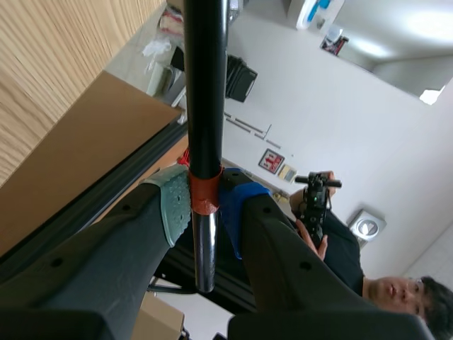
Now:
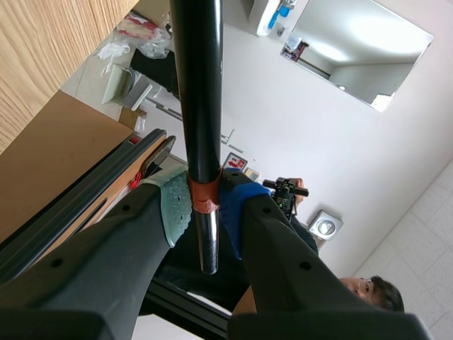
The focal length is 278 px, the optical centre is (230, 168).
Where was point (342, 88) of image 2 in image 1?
[387, 82]
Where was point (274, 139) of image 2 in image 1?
[312, 136]
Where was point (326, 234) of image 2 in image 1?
[368, 234]
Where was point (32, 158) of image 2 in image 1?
[90, 133]
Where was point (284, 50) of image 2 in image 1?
[324, 43]
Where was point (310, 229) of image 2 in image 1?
[350, 229]
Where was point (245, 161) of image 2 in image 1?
[283, 158]
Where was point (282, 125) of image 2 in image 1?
[320, 120]
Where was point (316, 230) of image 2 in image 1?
[357, 230]
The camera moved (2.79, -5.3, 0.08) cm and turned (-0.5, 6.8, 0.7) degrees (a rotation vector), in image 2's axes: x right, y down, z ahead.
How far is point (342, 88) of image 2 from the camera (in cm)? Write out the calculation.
Match in image 1: (387, 82)
Lens distortion: small
Without the rotation = (387, 82) rotated by (0.5, -6.8, -0.7) degrees = (345, 83)
Parallax in y = 83 - 88 = -5 px, too small to triangulate
Estimated depth ≈ 209.6 cm
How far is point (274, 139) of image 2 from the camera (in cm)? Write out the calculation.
Match in image 1: (312, 136)
Lens distortion: small
Without the rotation = (312, 136) rotated by (0.5, -6.8, -0.7) degrees = (277, 134)
Parallax in y = 134 - 139 = -5 px, too small to triangulate
Estimated depth ≈ 229.4 cm
